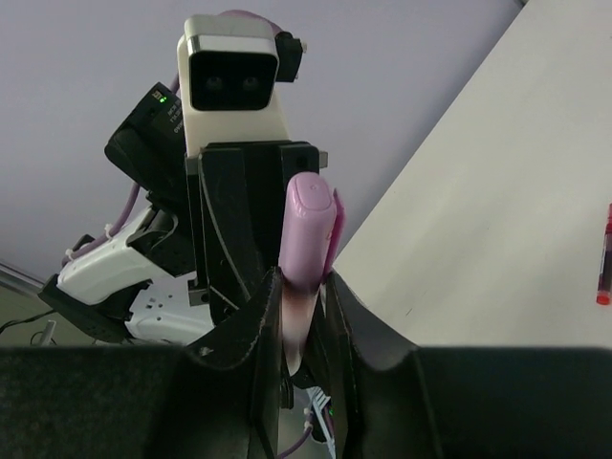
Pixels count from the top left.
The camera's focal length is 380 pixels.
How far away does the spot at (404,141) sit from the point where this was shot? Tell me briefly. About 80.7 cm from the camera.
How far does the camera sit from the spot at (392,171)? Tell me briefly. Roughly 81.9 cm from the viewpoint.
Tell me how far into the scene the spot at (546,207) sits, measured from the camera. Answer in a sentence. I'd say 42.9 cm.
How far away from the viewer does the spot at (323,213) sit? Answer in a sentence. It's roughly 11.2 cm from the lens.
